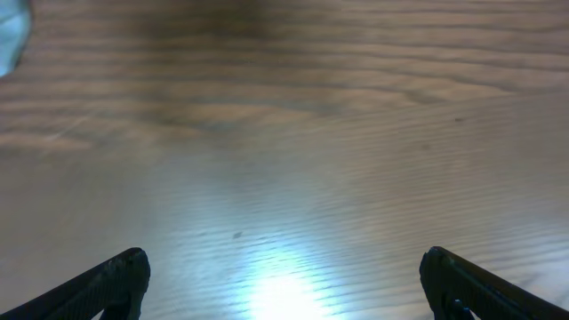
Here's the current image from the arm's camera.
(1) Figure out whether the garment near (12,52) lies left or right of the hand.
Solution: left
(2) How much higher or lower than the tool line is the garment, as seen by the wrist camera?
Solution: up: 5.4 cm
(3) If the gripper moves 8 cm in the direction it points, is it still short of the garment, or not?
Solution: yep
